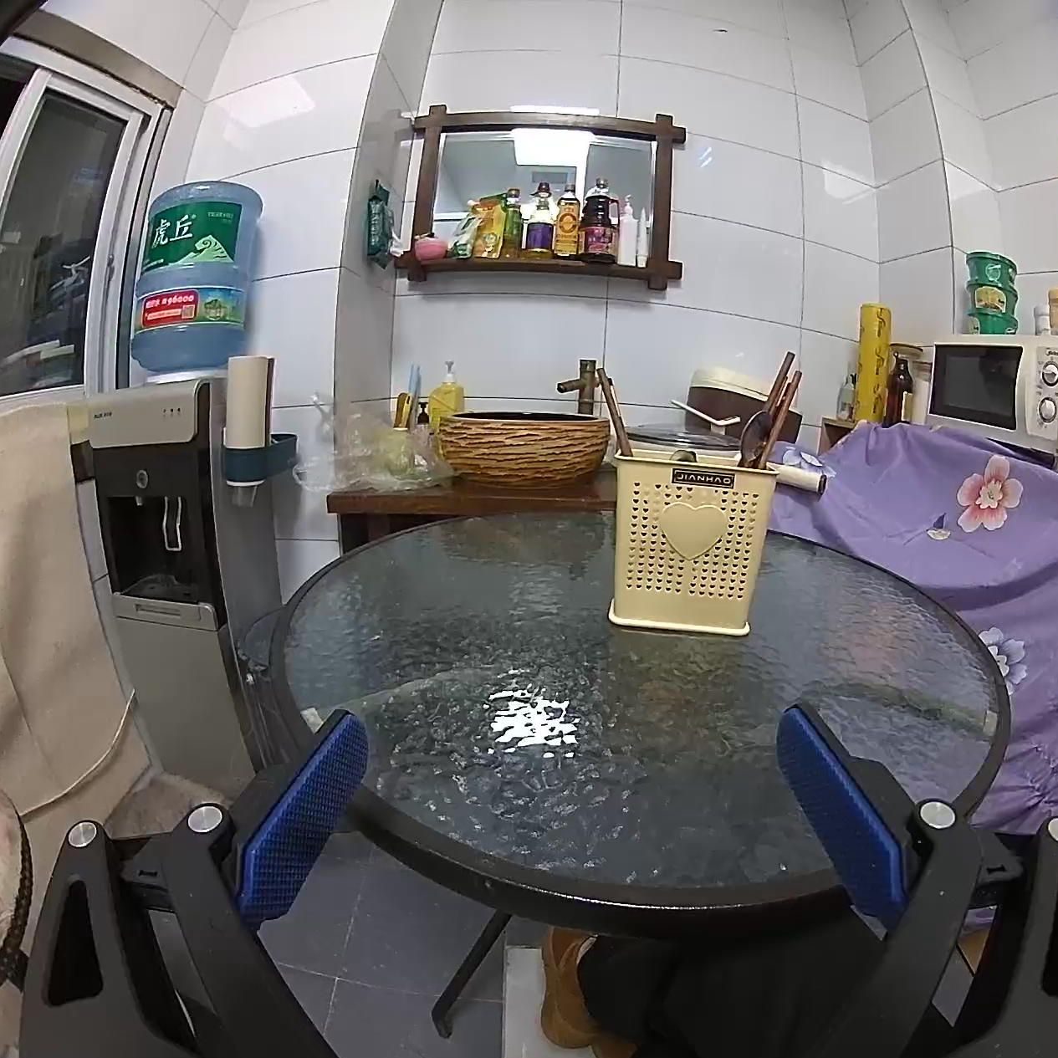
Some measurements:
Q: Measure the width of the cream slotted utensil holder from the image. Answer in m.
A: 0.132 m
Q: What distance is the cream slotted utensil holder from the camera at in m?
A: 0.433 m
